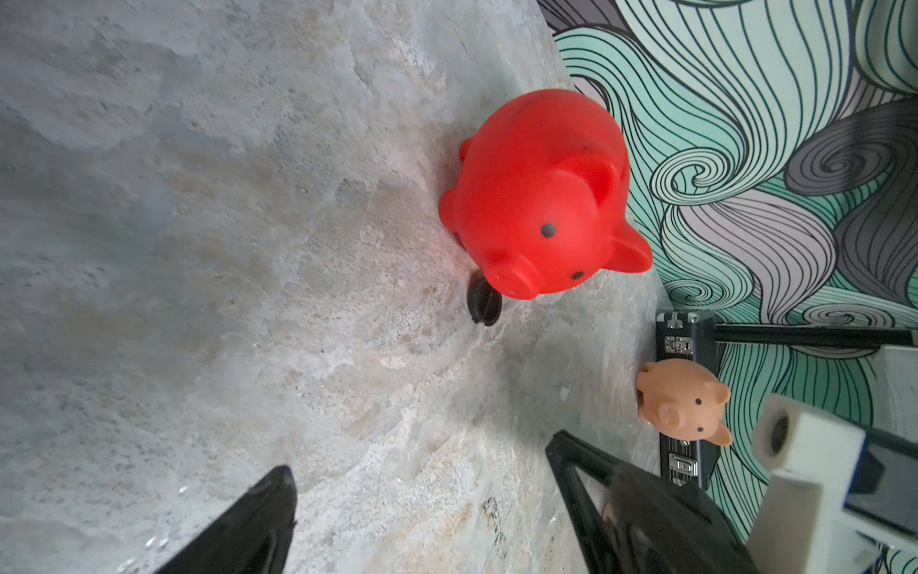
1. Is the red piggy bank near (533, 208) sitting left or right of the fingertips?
I'm going with right.
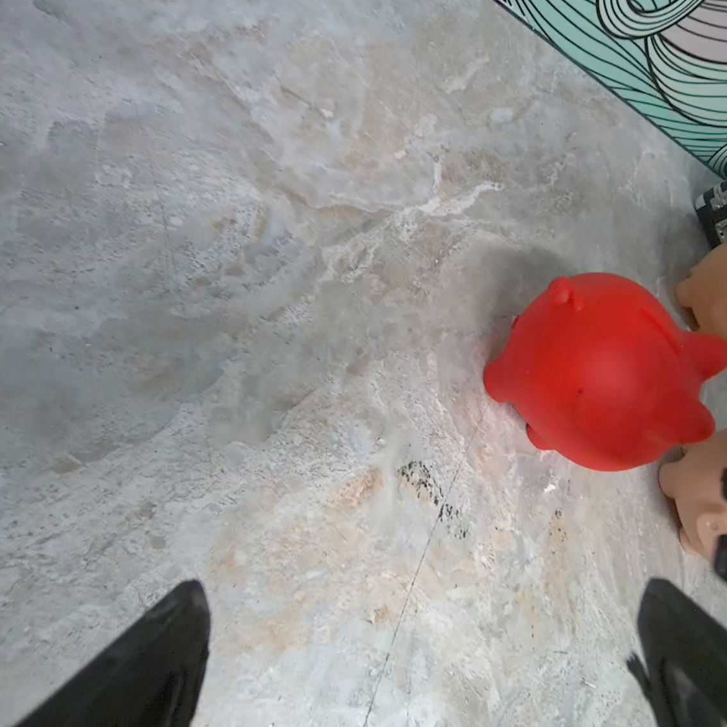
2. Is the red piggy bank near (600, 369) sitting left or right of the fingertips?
I'm going with right.
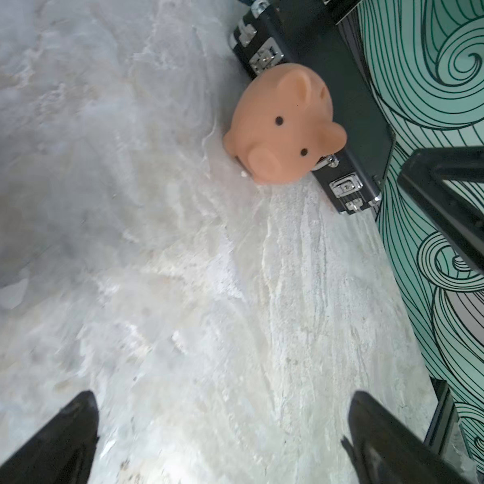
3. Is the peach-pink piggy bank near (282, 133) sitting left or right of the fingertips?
I'm going with right.
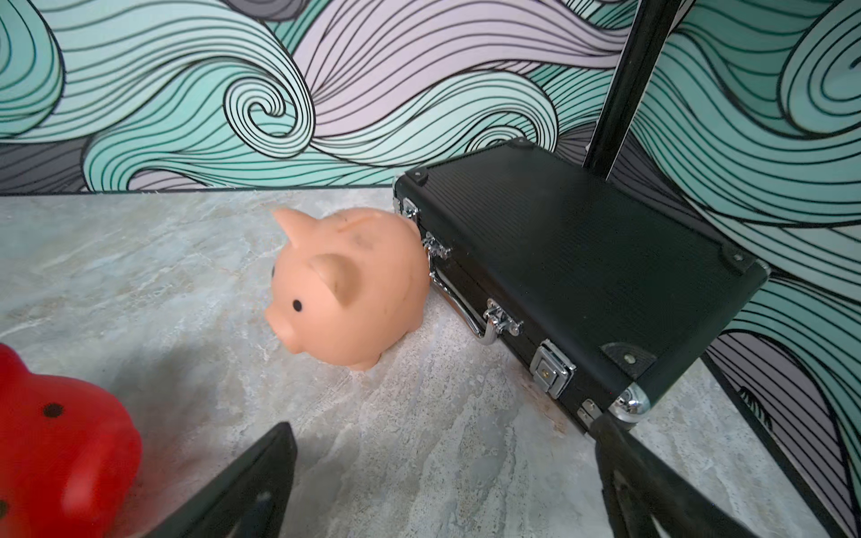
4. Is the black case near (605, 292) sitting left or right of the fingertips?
I'm going with right.
